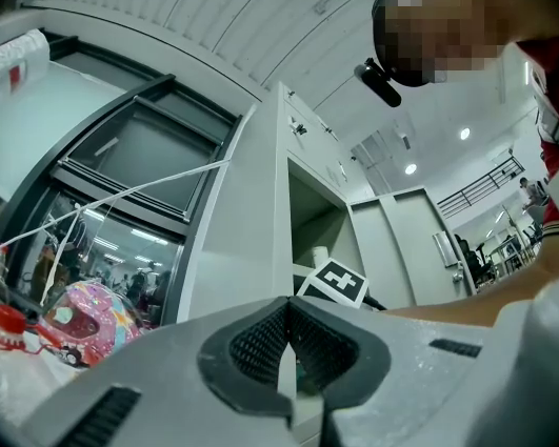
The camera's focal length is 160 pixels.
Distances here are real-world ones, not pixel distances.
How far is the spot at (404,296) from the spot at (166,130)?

1672 mm

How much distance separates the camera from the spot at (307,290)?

158 mm

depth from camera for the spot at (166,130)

1019 mm

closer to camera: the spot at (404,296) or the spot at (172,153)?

the spot at (404,296)

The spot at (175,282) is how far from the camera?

657 mm

